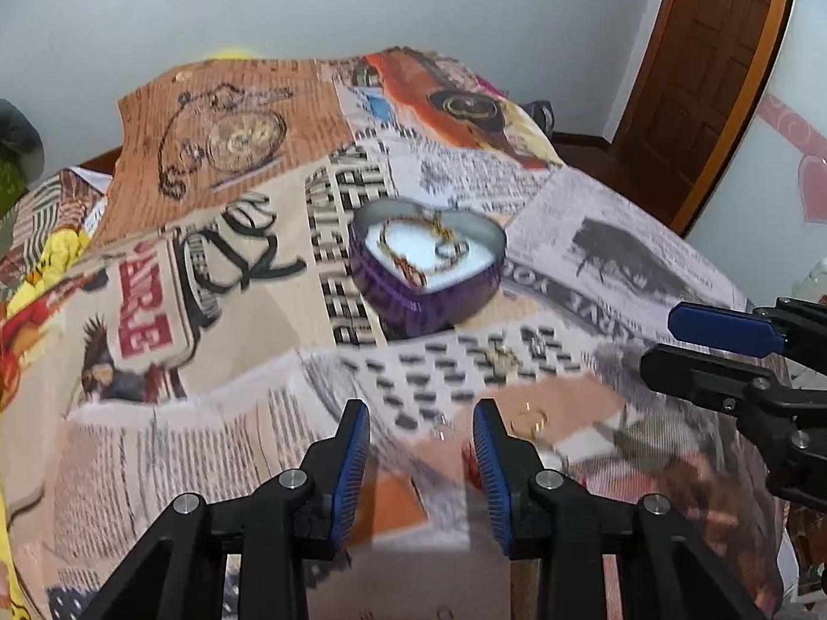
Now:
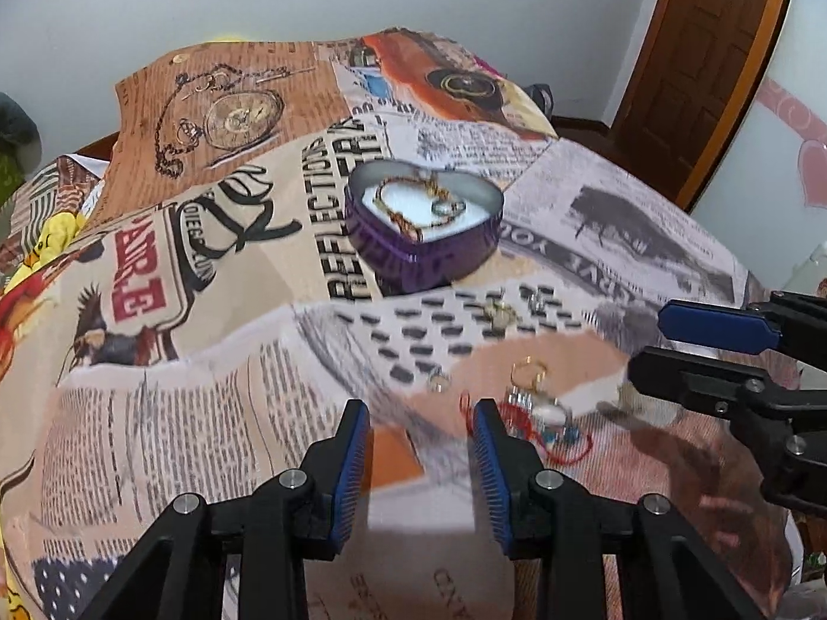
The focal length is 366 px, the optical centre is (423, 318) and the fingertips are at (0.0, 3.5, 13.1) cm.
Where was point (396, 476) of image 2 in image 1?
[401, 522]
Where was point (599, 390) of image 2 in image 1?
[595, 436]
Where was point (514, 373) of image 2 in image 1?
[514, 420]
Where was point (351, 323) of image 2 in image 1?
[357, 371]
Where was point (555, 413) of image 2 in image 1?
[553, 459]
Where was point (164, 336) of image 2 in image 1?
[172, 374]
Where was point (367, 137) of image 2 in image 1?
[370, 168]
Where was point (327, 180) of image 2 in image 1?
[331, 216]
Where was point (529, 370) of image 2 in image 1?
[528, 417]
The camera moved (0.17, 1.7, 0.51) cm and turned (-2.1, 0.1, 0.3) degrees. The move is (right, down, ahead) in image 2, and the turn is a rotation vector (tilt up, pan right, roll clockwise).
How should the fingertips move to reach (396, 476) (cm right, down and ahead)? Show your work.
In image 1: (401, 522)
Lens distortion: too large to triangulate
Estimated depth ≈ 12.5 cm
Right of the camera ≈ -1.0 cm
Down from the camera ≈ 5.8 cm
From the fingertips = (right, down, depth) - fingertips = (-1.0, 5.8, 12.5) - (0.0, 3.5, 13.1) = (-1.0, 2.3, -0.6) cm
Between the fingers? no
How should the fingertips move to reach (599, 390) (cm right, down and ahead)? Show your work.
In image 1: (595, 436)
Lens distortion: too large to triangulate
Estimated depth ≈ 15.4 cm
Right of the camera ≈ 8.2 cm
Down from the camera ≈ 3.3 cm
From the fingertips = (right, down, depth) - fingertips = (8.2, 3.3, 15.4) - (0.0, 3.5, 13.1) = (8.2, -0.2, 2.3) cm
Between the fingers? no
